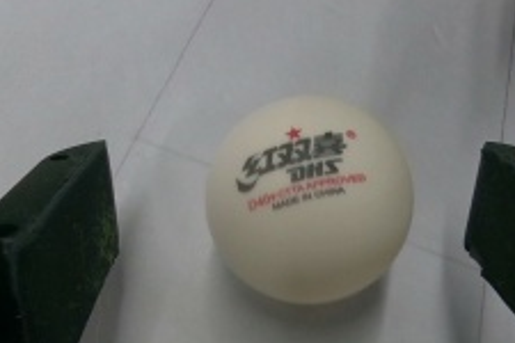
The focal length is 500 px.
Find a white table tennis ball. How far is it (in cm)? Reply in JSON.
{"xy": [310, 184], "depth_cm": 7.8}
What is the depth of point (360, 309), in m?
0.112
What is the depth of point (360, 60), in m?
0.148
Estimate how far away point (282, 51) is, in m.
0.144
